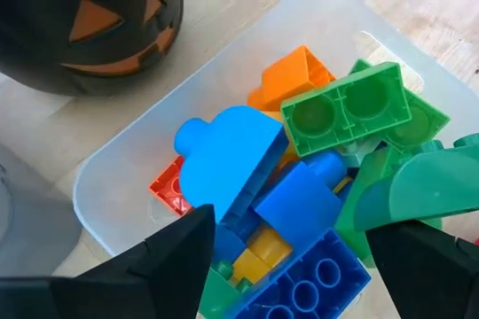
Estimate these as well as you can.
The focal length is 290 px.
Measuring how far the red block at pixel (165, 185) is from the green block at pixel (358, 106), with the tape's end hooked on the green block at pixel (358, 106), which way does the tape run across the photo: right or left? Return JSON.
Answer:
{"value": "left"}
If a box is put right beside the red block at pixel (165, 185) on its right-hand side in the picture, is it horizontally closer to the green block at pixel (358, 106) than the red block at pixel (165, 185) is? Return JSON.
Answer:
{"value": "yes"}
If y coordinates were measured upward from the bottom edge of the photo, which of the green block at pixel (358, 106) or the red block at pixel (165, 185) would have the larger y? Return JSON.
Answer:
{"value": "the green block"}
